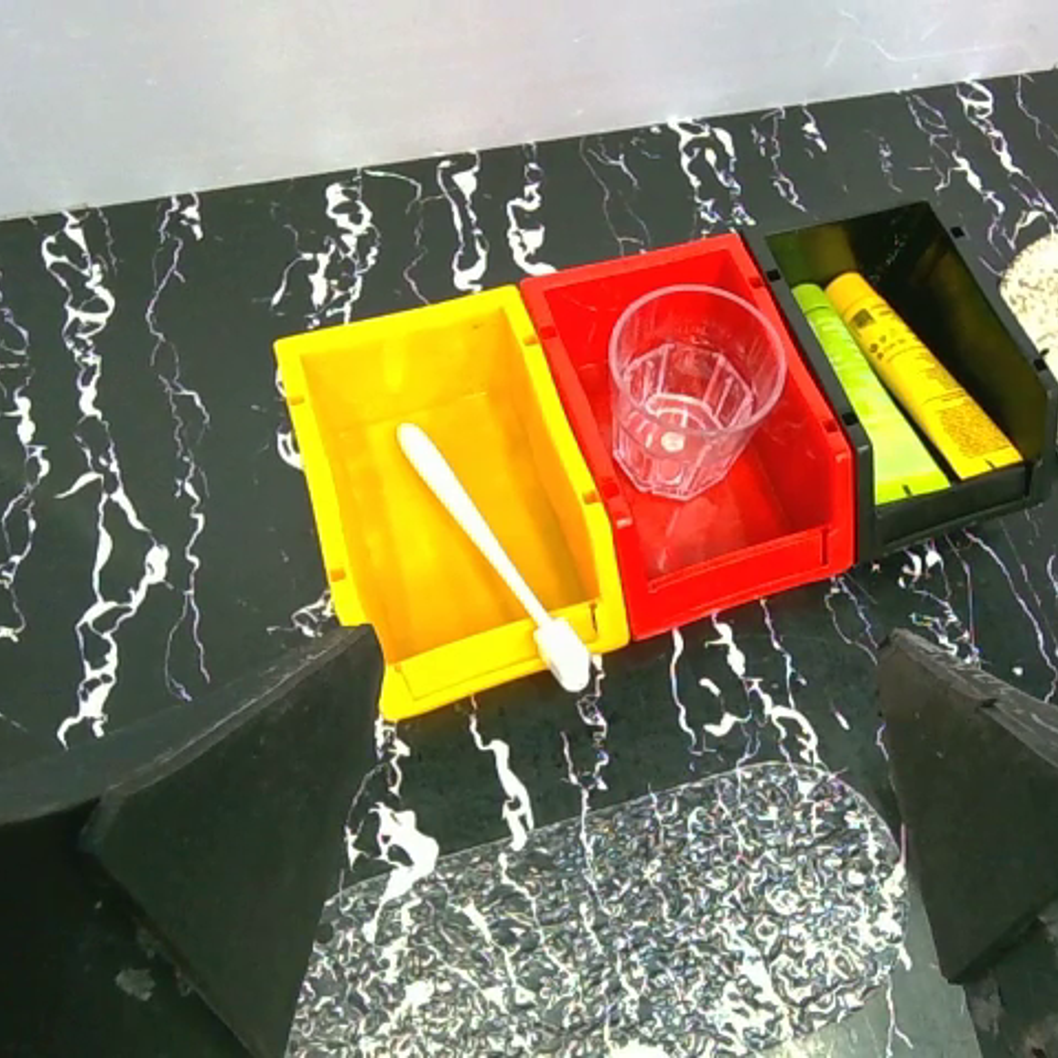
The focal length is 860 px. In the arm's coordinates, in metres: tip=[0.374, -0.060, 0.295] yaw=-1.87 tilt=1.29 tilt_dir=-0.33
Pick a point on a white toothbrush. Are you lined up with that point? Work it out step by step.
White toothbrush: at (565, 651)
Going straight down, the gripper lands at: (578, 825)
Gap right in the image ≈ -0.009 m
Gap up in the image ≈ 0.067 m
Image right, in the arm's axes = (cos(yaw), sin(yaw)) = (cos(-1.87), sin(-1.87)) = (-0.295, -0.956)
Image up, in the arm's axes = (-sin(yaw), cos(yaw)) = (0.956, -0.295)
Move = gap right · image right + gap up · image up = -0.009 · (-0.295, -0.956) + 0.067 · (0.956, -0.295) = (0.067, -0.011) m
Goal = tip + move = (0.374, -0.060) + (0.067, -0.011) = (0.441, -0.071) m
Distance to move = √(0.067² + (-0.011)²) = 0.068 m
Lined up (within 0.02 m)? 0.068 ≥ 0.02, so no
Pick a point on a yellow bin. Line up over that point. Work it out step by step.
Yellow bin: at (457, 369)
Going straight down, the gripper lands at: (578, 825)
Gap right in the image ≈ -0.072 m
Gap up in the image ≈ 0.227 m
Image right, in the arm's axes = (cos(yaw), sin(yaw)) = (cos(-1.87), sin(-1.87)) = (-0.295, -0.956)
Image up, in the arm's axes = (-sin(yaw), cos(yaw)) = (0.956, -0.295)
Move = gap right · image right + gap up · image up = -0.072 · (-0.295, -0.956) + 0.227 · (0.956, -0.295) = (0.238, 0.002) m
Goal = tip + move = (0.374, -0.060) + (0.238, 0.002) = (0.612, -0.058) m
Distance to move = √(0.238² + 0.002²) = 0.238 m
Lined up before moving (within 0.02 m)? 0.238 ≥ 0.02, so no
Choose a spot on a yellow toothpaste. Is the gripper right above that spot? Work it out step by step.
Yellow toothpaste: at (922, 384)
Going straight down, the gripper lands at: (578, 825)
Gap right in the image ≈ 0.179 m
Gap up in the image ≈ 0.227 m
Image right, in the arm's axes = (cos(yaw), sin(yaw)) = (cos(-1.87), sin(-1.87)) = (-0.295, -0.956)
Image up, in the arm's axes = (-sin(yaw), cos(yaw)) = (0.956, -0.295)
Move = gap right · image right + gap up · image up = 0.179 · (-0.295, -0.956) + 0.227 · (0.956, -0.295) = (0.164, -0.238) m
Goal = tip + move = (0.374, -0.060) + (0.164, -0.238) = (0.538, -0.298) m
Distance to move = √(0.164² + (-0.238)²) = 0.289 m
Lined up (within 0.02 m)? 0.289 ≥ 0.02, so no
